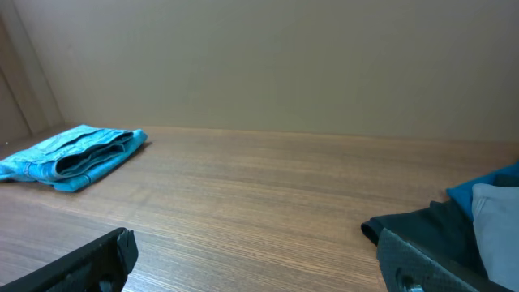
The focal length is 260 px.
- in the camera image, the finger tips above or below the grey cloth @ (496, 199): Below.
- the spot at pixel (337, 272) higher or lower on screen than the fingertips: Lower.
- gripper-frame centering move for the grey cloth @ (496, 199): 30 centimeters to the right / 13 centimeters down.
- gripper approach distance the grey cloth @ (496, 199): 20 centimeters.
